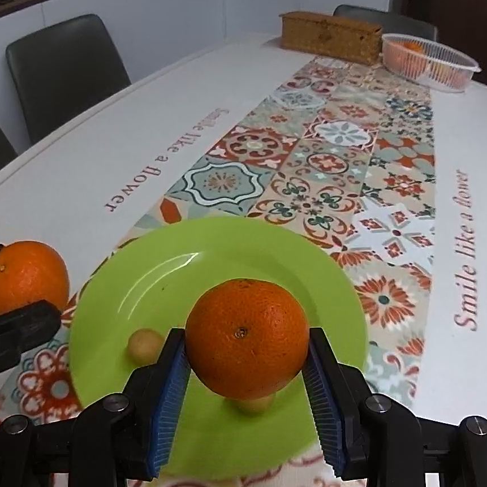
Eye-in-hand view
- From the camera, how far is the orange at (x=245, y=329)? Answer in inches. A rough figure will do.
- ~4 in.
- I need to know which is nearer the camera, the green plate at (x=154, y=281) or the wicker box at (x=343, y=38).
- The green plate.
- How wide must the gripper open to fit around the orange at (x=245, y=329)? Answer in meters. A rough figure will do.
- ~0.04 m.
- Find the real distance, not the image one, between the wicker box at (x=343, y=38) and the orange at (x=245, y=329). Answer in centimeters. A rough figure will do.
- ~86 cm.
